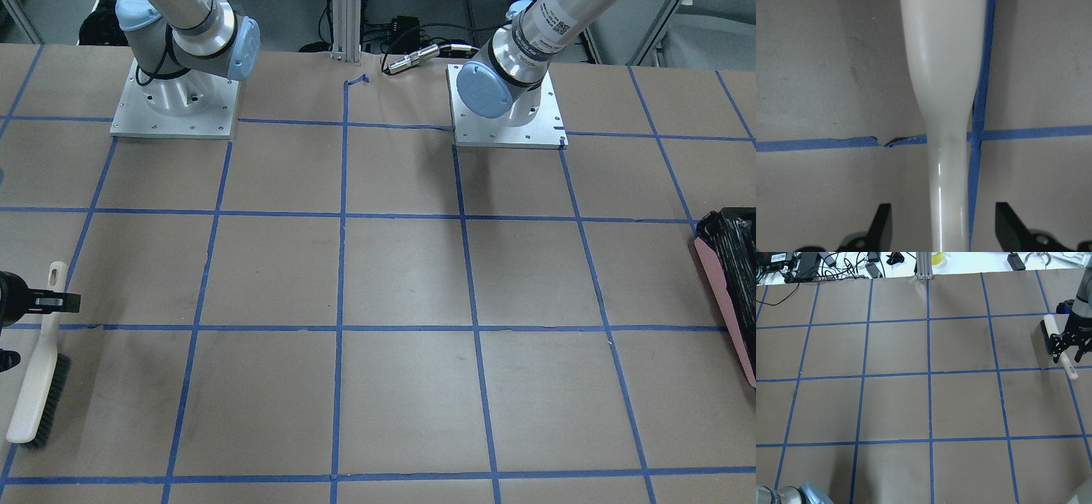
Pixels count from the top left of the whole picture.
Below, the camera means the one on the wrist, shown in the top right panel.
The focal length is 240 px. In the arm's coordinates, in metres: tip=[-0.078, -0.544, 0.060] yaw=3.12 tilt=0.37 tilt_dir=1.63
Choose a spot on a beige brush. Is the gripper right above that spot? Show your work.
Beige brush: pixel (947, 105)
Going straight down, the gripper lands at: (943, 215)
Gap right in the image ≈ 0.001 m
Gap up in the image ≈ 0.076 m
Image right, in the arm's axes = (cos(yaw), sin(yaw)) = (cos(3.12), sin(3.12)) = (-1.000, 0.022)
Image up, in the arm's axes = (-sin(yaw), cos(yaw)) = (-0.022, -1.000)
Move = gap right × image right + gap up × image up = 0.001 × (-1.000, 0.022) + 0.076 × (-0.022, -1.000) = (-0.003, -0.076) m
Goal = tip + move = (-0.078, -0.544) + (-0.003, -0.076) = (-0.081, -0.620) m
Length of the move = √((-0.003)² + (-0.076)²) = 0.076 m
Lined up (within 0.02 m)? 0.076 ≥ 0.02, so no
